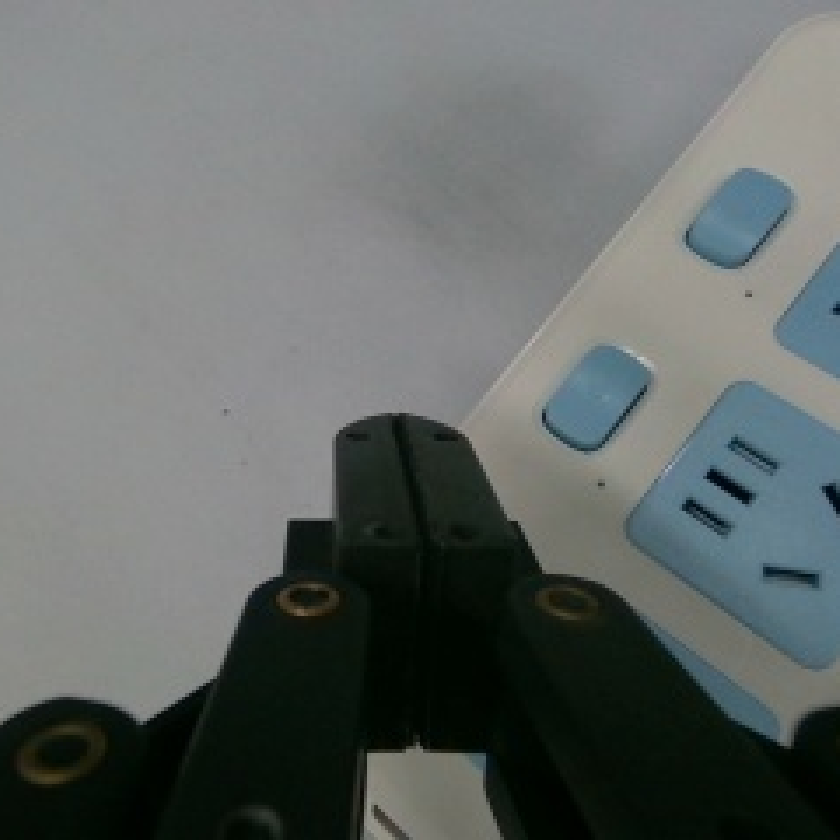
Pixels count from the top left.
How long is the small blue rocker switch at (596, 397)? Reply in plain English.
The maximum extent of the small blue rocker switch at (596, 397) is roughly 18 mm.
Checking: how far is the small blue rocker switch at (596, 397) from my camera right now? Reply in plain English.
Relative to the camera, the small blue rocker switch at (596, 397) sits at a depth of 129 mm.
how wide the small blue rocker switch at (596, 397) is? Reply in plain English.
In reality, the small blue rocker switch at (596, 397) is 12 mm wide.
